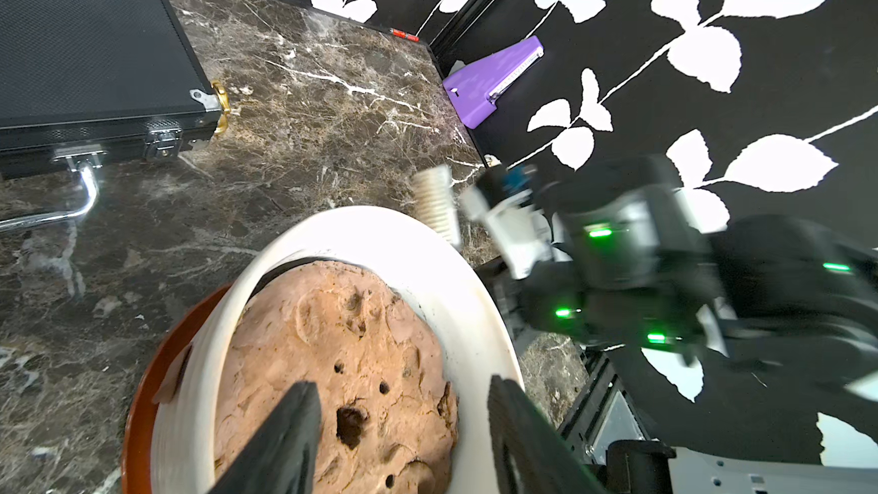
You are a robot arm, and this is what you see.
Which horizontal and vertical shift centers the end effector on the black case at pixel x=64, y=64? left by 25 cm and up by 6 cm
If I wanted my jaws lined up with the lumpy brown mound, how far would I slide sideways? left by 5 cm
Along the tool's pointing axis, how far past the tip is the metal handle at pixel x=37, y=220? ~15 cm
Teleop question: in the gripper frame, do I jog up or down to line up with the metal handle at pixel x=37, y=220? down
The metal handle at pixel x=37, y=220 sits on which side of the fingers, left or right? left
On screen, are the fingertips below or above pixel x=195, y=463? above
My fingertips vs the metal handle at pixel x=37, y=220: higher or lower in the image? lower
